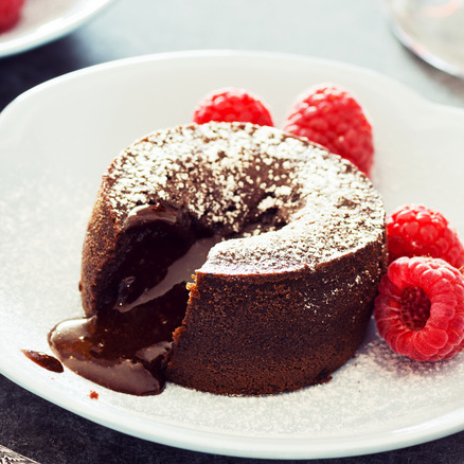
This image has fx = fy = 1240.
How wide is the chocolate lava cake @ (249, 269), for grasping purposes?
5.9 cm
